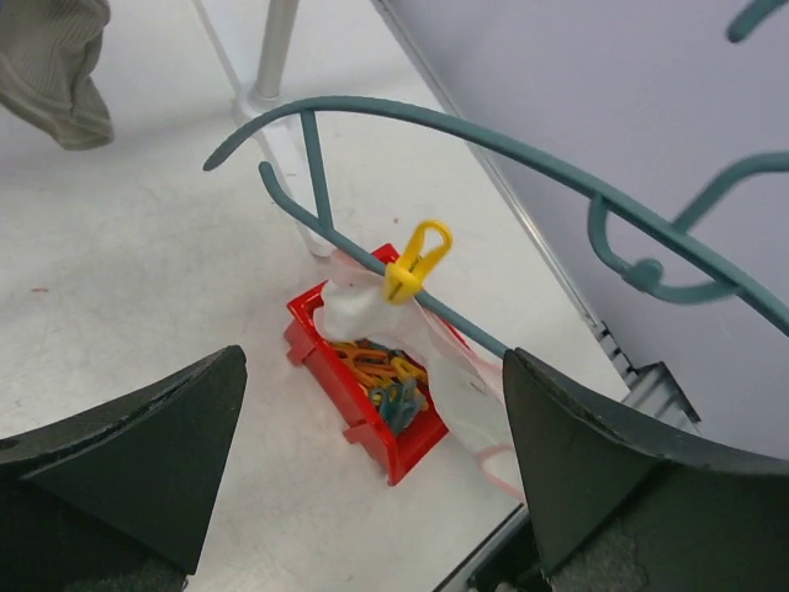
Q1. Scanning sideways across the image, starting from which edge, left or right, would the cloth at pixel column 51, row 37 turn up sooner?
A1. Left

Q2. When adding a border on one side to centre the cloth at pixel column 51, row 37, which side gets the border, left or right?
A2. Left

